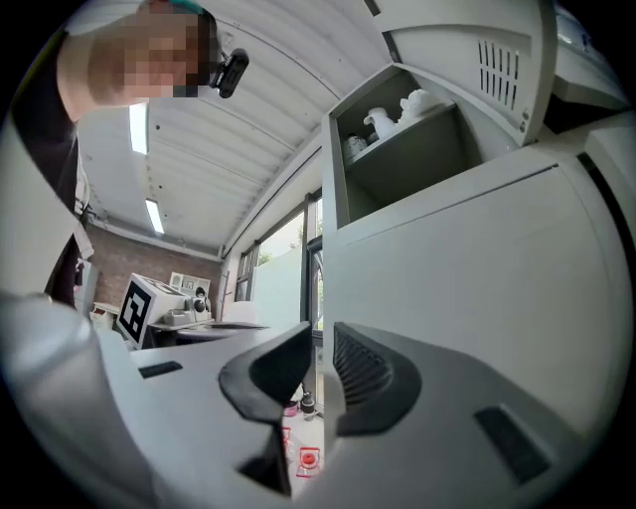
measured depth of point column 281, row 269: 2.0 meters
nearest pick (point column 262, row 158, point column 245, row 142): Point column 245, row 142
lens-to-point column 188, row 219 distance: 2.7 meters
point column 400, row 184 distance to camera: 0.4 meters
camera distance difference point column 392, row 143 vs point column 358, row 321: 0.1 meters
